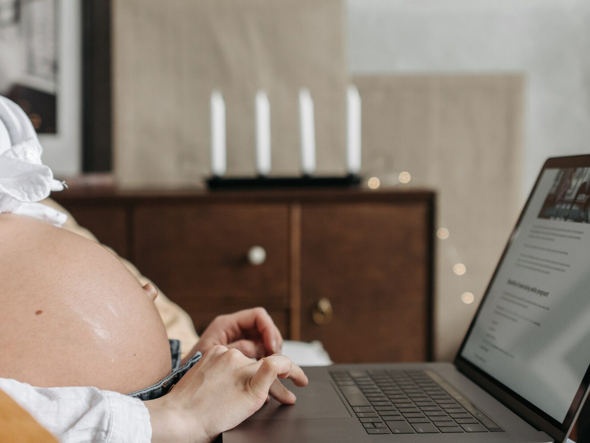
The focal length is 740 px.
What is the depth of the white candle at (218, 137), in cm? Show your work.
Opposite edges: (217, 90), (219, 175)
True size ≈ 22.5 cm
Apparent size = √((219 - 217)² + (175 - 90)²) = 85 px
Distance = focal length · true size / apparent size = 740 · 22.5 / 85 = 195.9 cm
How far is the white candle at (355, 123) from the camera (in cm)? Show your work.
Opposite edges: (354, 85), (354, 173)
True size ≈ 22.6 cm
Apparent size = 173 - 85 = 88 px
Distance = focal length · true size / apparent size = 740 · 22.6 / 88 = 190.0 cm
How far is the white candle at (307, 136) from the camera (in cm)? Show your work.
Opposite edges: (305, 88), (309, 174)
True size ≈ 22.1 cm
Apparent size = √((309 - 305)² + (174 - 88)²) = 86 px
Distance = focal length · true size / apparent size = 740 · 22.1 / 86 = 190.2 cm
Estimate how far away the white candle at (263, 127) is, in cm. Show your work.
Opposite edges: (263, 90), (263, 175)
True size ≈ 22.2 cm
Apparent size = 175 - 90 = 85 px
Distance = focal length · true size / apparent size = 740 · 22.2 / 85 = 193.3 cm
